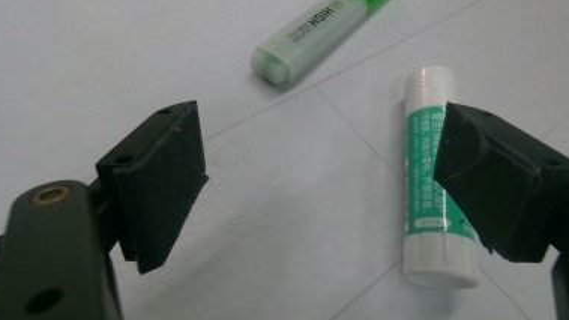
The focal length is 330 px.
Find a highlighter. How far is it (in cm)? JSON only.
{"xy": [298, 45], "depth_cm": 16.8}
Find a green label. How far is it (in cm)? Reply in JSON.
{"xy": [437, 217], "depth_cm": 11.7}
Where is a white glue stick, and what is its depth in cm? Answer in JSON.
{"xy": [440, 259], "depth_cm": 11.0}
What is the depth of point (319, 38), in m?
0.175
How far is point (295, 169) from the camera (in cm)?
14.9
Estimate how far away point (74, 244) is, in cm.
5.5
